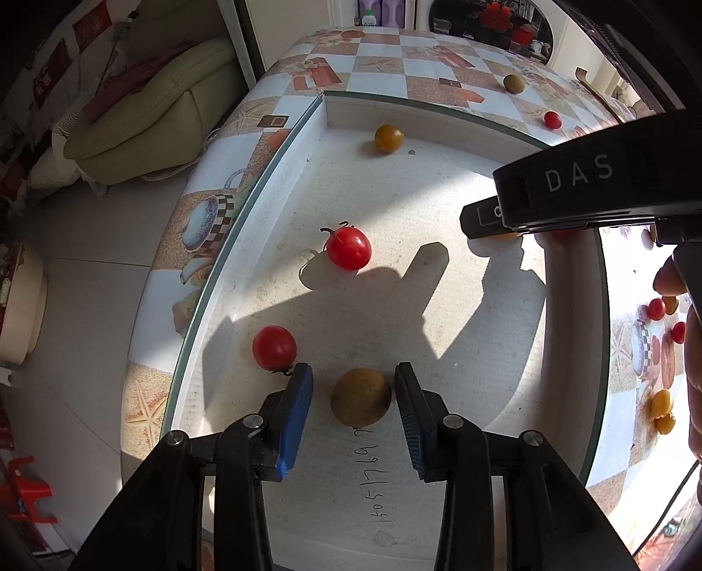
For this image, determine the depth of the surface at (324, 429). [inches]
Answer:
approximately 4.8 in
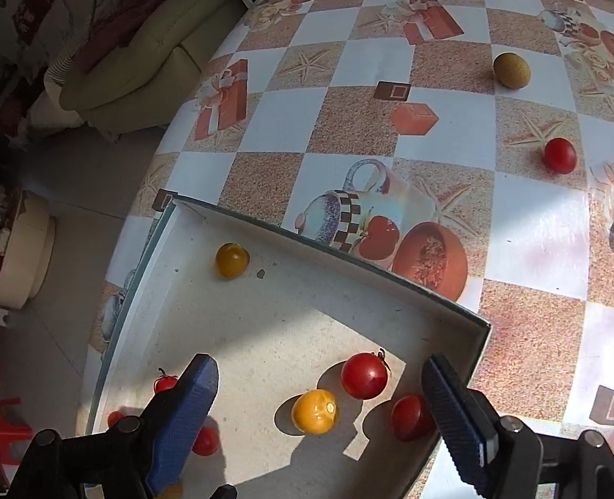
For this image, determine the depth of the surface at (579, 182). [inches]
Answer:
approximately 5.5 in
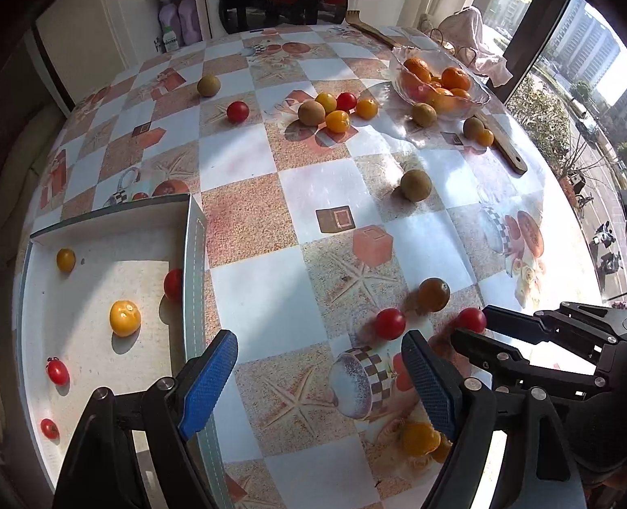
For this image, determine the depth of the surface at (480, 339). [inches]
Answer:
approximately 4.8 in
